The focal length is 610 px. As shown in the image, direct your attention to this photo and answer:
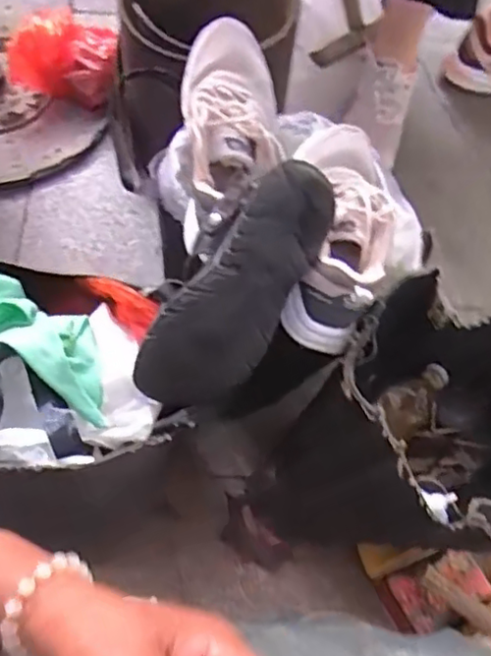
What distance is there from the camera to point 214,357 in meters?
0.584

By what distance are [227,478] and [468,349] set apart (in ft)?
1.139

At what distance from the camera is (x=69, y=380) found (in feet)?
1.833

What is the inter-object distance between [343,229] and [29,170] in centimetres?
61.8

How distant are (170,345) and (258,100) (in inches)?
11.33

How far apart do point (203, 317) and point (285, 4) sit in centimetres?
49.9

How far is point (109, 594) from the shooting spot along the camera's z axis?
0.861ft

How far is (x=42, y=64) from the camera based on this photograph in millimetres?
1078

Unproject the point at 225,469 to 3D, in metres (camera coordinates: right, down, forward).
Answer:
(-0.027, 0.191, 0.782)

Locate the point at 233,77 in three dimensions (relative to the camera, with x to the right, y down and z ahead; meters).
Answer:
(-0.014, -0.242, 0.686)

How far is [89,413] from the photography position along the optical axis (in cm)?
56.4

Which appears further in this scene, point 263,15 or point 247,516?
point 263,15

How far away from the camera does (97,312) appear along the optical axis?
2.101 ft

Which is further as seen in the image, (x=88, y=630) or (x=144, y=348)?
(x=144, y=348)

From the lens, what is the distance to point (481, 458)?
2.520ft

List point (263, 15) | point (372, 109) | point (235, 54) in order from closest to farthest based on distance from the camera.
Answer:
1. point (235, 54)
2. point (263, 15)
3. point (372, 109)

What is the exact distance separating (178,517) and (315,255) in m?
0.383

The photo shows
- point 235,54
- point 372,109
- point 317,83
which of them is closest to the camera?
point 235,54

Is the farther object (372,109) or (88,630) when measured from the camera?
(372,109)

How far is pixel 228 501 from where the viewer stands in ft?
2.505

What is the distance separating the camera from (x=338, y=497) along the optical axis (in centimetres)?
63.9

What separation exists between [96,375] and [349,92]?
2.374 ft

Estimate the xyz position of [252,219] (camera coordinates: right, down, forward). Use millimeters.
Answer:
(6, -86, 563)
